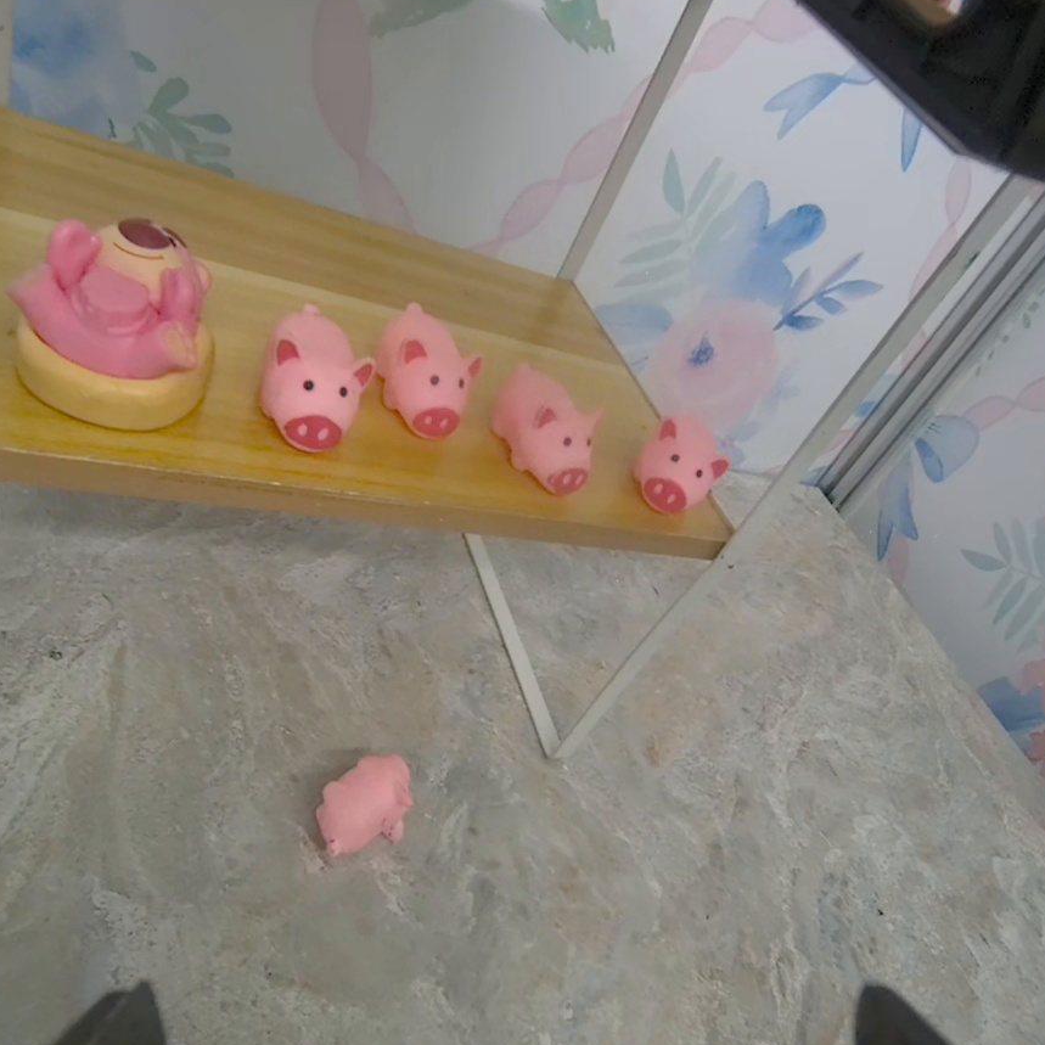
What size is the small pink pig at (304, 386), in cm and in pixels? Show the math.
Actual span ≈ 3.3 cm
Opposite edges: (272, 418), (348, 343)
Span in the image = √((348 − 272)² + (418 − 343)²) = 107 px
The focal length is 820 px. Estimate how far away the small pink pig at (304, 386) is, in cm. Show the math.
Distance from the camera = focal length × actual span ÷ span in the image = 820 × 3.3 ÷ 107 = 25.3 cm
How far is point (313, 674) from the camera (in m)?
0.411
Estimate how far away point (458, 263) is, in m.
0.415
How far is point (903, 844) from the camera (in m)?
0.521
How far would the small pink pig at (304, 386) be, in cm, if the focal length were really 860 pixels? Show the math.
Distance from the camera = focal length × actual span ÷ span in the image = 860 × 3.3 ÷ 107 = 26.5 cm
